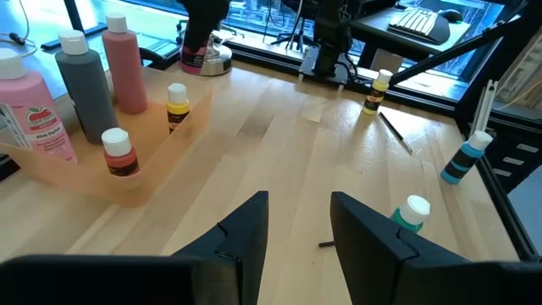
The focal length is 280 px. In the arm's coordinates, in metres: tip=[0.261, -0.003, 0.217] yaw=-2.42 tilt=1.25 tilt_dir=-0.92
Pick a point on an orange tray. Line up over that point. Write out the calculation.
Orange tray: pixel (161, 147)
Where the gripper would land: below the picture
Gap right in the picture ≈ -0.130 m
Gap up in the picture ≈ 0.213 m
Picture right, in the arm's axes = (cos(yaw), sin(yaw)) = (cos(-2.42), sin(-2.42)) = (-0.751, -0.661)
Picture up, in the arm's axes = (-sin(yaw), cos(yaw)) = (0.661, -0.751)
Move = gap right * picture right + gap up * picture up = -0.130 * (-0.751, -0.661) + 0.213 * (0.661, -0.751) = (0.238, -0.074) m
New position = tip + move = (0.261, -0.003) + (0.238, -0.074) = (0.499, -0.077) m
Length of the move = sqrt(0.238^2 + (-0.074)^2) = 0.249 m
Lined up to begin with (within 0.02 m)? 0.249 >= 0.02, so no
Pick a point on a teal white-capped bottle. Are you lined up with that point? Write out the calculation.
Teal white-capped bottle: pixel (411, 213)
Where the gripper would land: below the picture
Gap right in the picture ≈ 0.167 m
Gap up in the picture ≈ 0.119 m
Picture right, in the arm's axes = (cos(yaw), sin(yaw)) = (cos(-2.42), sin(-2.42)) = (-0.751, -0.661)
Picture up, in the arm's axes = (-sin(yaw), cos(yaw)) = (0.661, -0.751)
Move = gap right * picture right + gap up * picture up = 0.167 * (-0.751, -0.661) + 0.119 * (0.661, -0.751) = (-0.047, -0.200) m
New position = tip + move = (0.261, -0.003) + (-0.047, -0.200) = (0.214, -0.203) m
Length of the move = sqrt((-0.047)^2 + (-0.200)^2) = 0.205 m
Lined up (within 0.02 m)? 0.205 >= 0.02, so no
